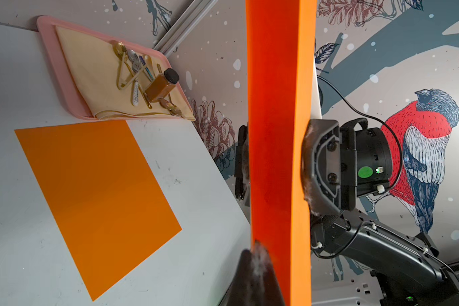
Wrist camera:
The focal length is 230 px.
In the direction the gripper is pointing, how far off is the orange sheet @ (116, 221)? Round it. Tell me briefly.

10 in forward.

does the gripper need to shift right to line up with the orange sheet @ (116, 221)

No

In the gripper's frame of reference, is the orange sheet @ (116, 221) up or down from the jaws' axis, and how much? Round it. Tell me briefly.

You'd move 10 in down.

